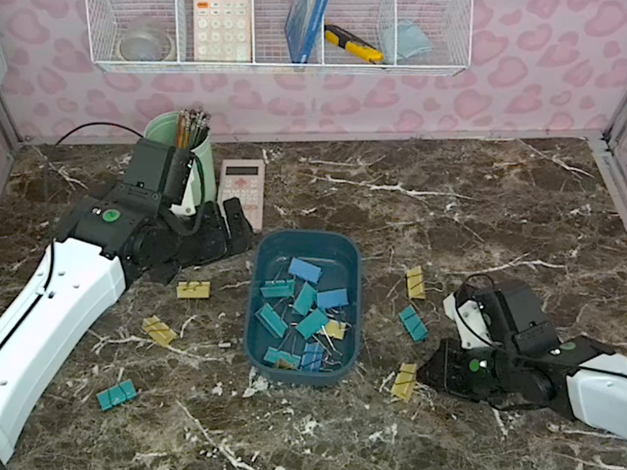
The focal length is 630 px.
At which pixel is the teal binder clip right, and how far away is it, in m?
(418, 328), 0.959 m
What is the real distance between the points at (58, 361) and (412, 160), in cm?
84.3
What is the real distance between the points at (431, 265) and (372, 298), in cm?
12.0
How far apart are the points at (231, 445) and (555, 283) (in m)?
0.573
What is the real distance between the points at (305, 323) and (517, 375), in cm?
35.1
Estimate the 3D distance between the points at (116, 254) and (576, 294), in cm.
78.4
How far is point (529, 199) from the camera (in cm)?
113.9
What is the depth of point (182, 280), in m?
1.026
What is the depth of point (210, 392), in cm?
90.9
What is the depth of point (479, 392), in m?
0.779
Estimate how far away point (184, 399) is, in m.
0.906
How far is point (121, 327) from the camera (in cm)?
97.7
